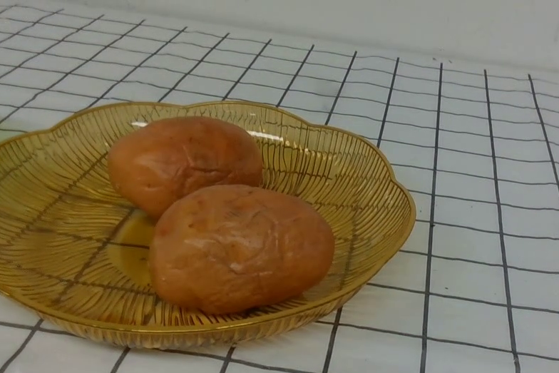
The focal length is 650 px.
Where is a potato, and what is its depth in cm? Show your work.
Location: (242, 252)
Edges: (150, 249), (334, 249)
Apparent span = 334 - 150 = 184 px
Actual span ~ 9.3 cm
Depth = focal length * actual span / apparent span = 650 * 9.3 / 184 = 32.9 cm
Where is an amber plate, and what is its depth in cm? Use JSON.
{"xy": [48, 236], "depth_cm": 38.9}
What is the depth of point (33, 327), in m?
0.330
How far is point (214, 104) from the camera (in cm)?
48.0
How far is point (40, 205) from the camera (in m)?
0.407
